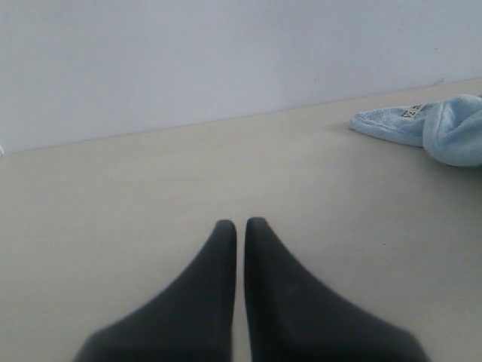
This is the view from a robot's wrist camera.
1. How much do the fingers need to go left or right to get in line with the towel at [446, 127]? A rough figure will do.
257 mm right
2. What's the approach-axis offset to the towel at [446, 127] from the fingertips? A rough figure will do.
354 mm
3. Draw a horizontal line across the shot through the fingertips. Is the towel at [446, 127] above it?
yes
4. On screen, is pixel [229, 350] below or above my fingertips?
below
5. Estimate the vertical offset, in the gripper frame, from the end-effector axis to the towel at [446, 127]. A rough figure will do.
50 mm down
